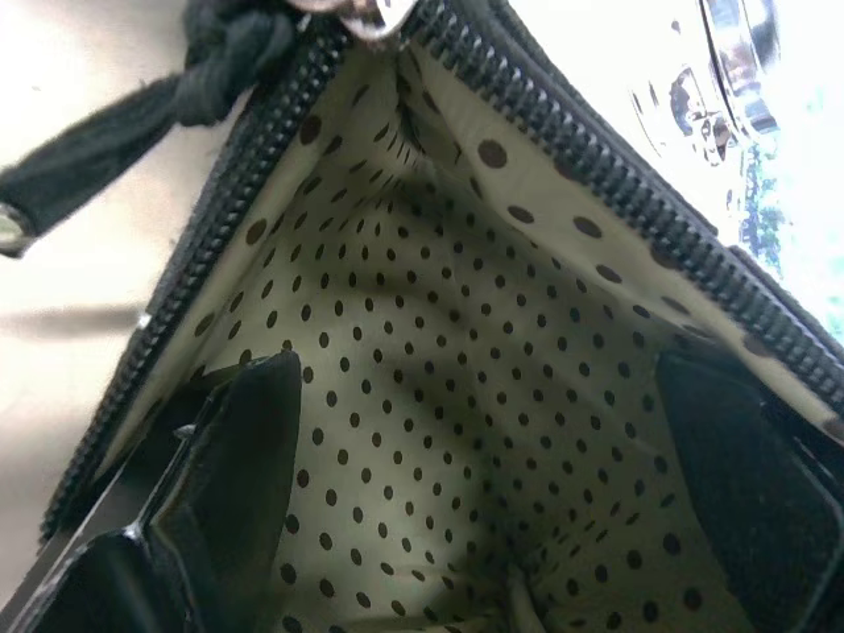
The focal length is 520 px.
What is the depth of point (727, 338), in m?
0.064
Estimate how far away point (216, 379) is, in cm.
7.2
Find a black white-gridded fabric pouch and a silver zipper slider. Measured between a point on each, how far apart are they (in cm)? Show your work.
Black white-gridded fabric pouch: pixel (570, 421), depth: about 12.1 cm
Silver zipper slider: pixel (373, 20), depth: about 4.8 cm
Gap in the image plane: about 6.6 cm
Depth gap = 12.1 - 4.8 = 7.3 cm
Straight-line distance = sqrt(gap in the image plane^2 + depth gap^2) = sqrt(6.6^2 + 7.3^2) = 9.8 cm
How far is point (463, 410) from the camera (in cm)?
13.8
